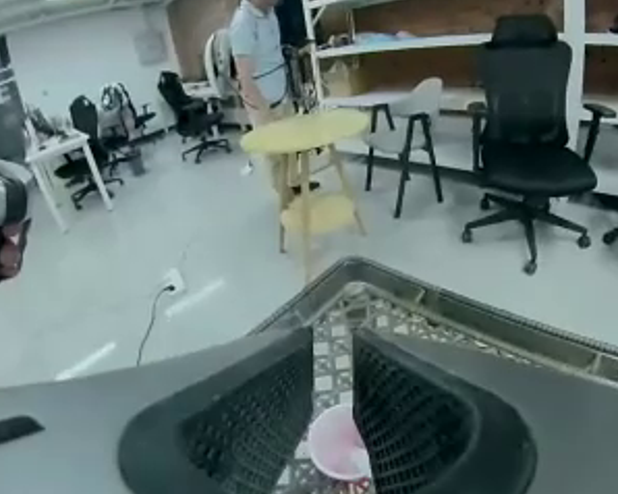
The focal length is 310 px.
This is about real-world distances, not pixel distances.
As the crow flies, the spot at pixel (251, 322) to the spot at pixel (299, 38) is 268 cm.
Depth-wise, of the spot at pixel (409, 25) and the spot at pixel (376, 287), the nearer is the spot at pixel (376, 287).
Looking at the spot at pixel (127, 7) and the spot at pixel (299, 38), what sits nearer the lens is the spot at pixel (299, 38).
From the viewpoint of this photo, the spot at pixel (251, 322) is 147 cm away.
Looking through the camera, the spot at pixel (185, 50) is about 500 cm away.
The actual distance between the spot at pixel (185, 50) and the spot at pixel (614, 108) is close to 633 cm.
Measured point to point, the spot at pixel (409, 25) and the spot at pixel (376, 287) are 261 cm apart.
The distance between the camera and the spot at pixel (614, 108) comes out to 122 cm.
